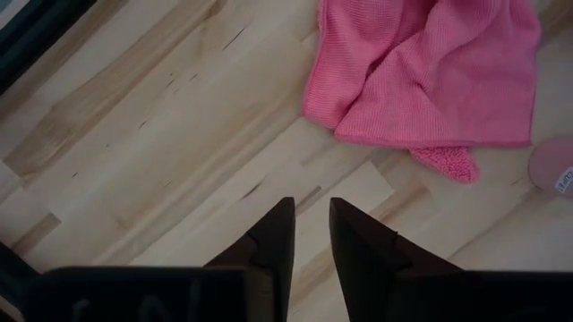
Prompt: What vertical jog, in the gripper's frame, puts the fingertips in line with the pink cloth at pixel (x=421, y=88), in cm? Roughly is fine. Tell me briefly.
Response: Target offset 3 cm up.

Prompt: How much approach distance remains between the fingertips and the pink cloth at pixel (x=421, y=88), in cm? Roughly is fine. Answer in a sentence.
Response: I'd say 15 cm.

Prompt: How far to the left or right of where the gripper is pointing is the pink cloth at pixel (x=421, y=88), in cm? Roughly is fine. Tell me briefly.
Response: 10 cm to the right, roughly.

